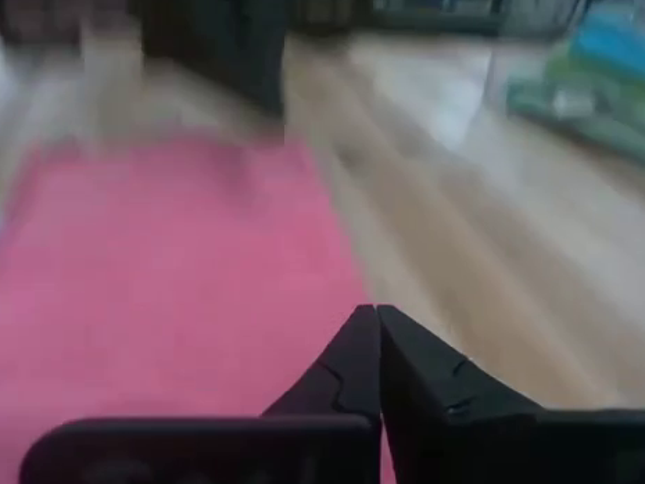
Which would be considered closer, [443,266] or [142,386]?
[142,386]

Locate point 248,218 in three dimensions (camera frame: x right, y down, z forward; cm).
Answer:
(-3.3, -1.1, 20.5)

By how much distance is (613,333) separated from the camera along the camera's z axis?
17.7cm

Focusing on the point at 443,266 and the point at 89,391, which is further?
the point at 443,266

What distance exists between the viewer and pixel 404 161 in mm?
271

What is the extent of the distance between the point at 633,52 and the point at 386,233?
0.275 m

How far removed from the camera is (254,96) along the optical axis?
0.616ft

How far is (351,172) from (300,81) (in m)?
0.146

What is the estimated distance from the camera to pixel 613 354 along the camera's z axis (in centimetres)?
16.8

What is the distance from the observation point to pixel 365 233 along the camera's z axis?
0.210 m

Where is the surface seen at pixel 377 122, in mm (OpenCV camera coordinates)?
(39, -83, 312)

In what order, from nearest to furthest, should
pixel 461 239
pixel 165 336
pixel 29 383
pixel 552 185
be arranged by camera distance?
pixel 29 383
pixel 165 336
pixel 461 239
pixel 552 185

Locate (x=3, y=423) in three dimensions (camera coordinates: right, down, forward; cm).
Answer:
(-8.2, 4.7, 11.6)

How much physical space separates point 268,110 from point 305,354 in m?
0.101

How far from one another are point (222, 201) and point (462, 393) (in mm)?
169

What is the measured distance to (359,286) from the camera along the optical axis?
7.04 inches

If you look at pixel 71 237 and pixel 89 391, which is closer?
pixel 89 391

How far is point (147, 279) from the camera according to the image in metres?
0.168

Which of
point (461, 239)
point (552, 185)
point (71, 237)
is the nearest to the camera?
point (71, 237)

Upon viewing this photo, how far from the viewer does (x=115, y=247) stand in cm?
17.9

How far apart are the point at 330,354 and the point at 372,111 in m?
0.277

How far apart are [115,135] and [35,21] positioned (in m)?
0.074

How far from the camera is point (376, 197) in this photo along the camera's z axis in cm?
23.5
